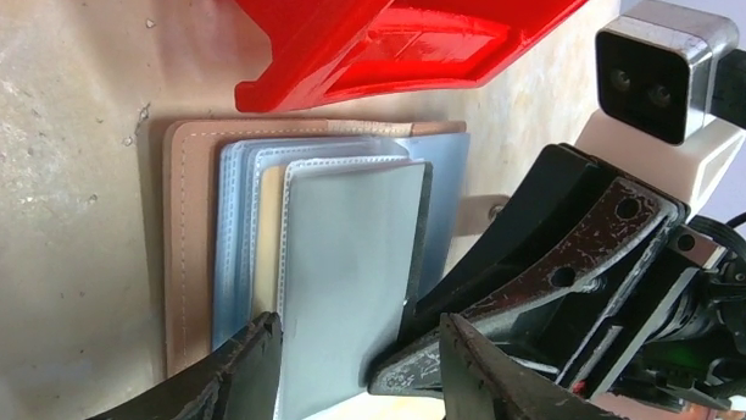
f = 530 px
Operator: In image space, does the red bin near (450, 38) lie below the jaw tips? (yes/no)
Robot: No.
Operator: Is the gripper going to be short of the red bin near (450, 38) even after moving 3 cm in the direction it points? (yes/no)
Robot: Yes
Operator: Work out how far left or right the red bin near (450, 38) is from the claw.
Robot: Roughly 25 mm to the right for the red bin near (450, 38).
